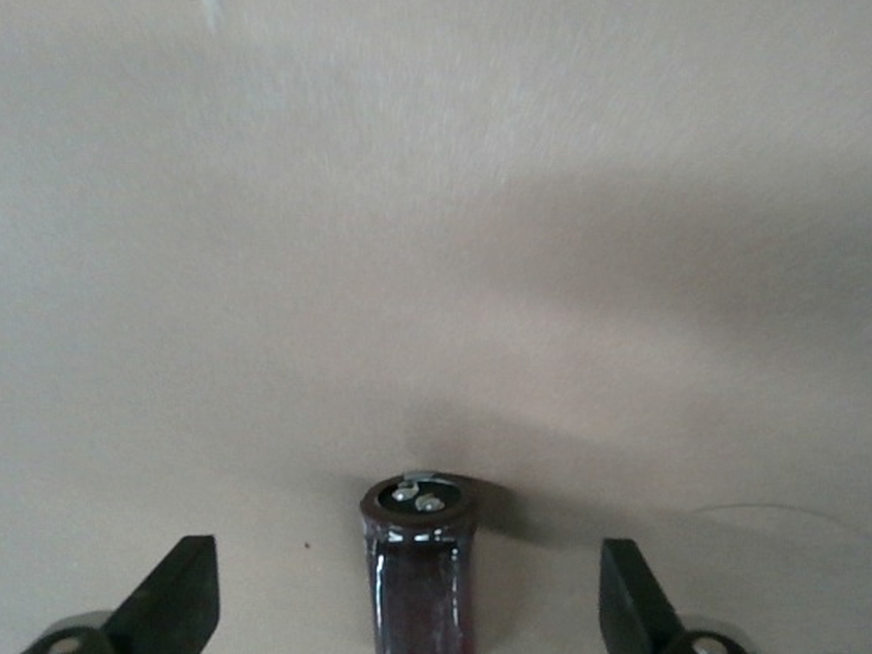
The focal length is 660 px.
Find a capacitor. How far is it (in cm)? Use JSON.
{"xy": [419, 590], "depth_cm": 15.5}
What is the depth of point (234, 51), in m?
0.170
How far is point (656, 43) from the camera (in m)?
0.141
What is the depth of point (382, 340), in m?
0.174
